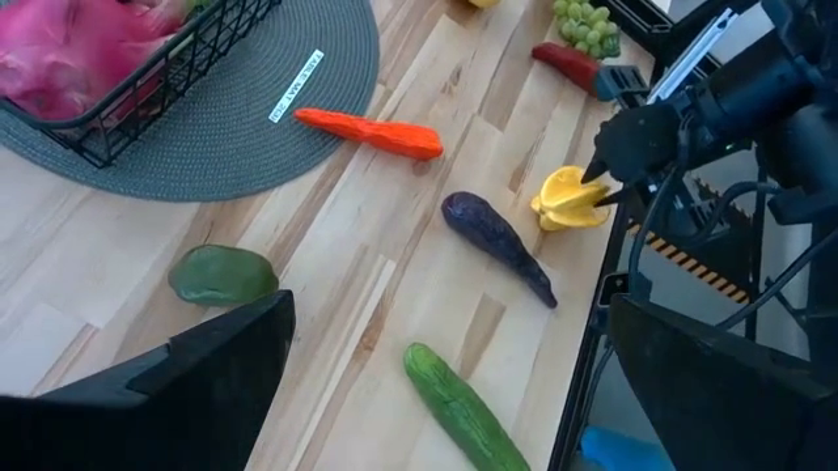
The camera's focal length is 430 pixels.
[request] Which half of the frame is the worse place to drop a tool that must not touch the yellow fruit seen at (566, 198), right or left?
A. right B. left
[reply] A.
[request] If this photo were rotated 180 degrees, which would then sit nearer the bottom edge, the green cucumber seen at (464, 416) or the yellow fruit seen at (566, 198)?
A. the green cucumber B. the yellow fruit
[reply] B.
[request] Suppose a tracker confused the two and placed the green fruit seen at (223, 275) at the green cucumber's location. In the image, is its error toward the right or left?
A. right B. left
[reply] A.
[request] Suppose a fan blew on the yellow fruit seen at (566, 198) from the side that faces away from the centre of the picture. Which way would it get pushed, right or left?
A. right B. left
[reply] B.
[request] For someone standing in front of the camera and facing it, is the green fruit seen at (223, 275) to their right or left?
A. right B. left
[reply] A.
